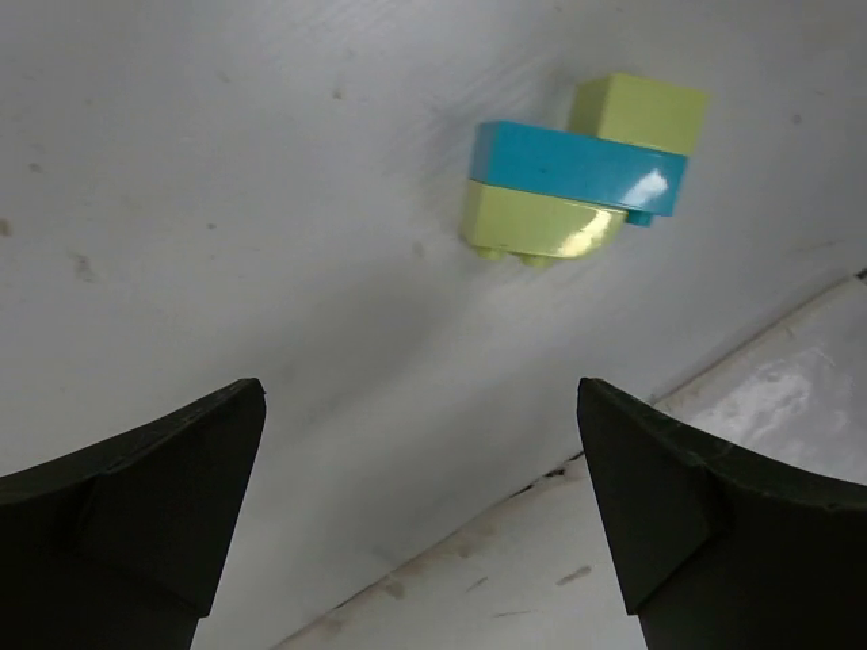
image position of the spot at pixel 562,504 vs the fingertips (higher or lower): lower
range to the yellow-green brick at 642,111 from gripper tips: 4.3 inches
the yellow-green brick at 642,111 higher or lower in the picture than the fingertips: higher
